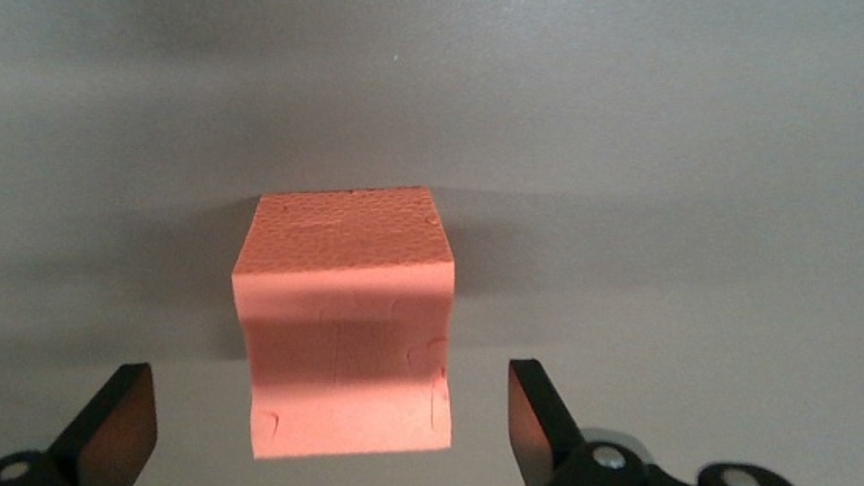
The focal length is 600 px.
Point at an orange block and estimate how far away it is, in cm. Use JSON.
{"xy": [346, 271], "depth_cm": 16.2}
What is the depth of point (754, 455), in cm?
25.9
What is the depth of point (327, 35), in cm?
20.1
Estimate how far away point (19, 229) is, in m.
0.221
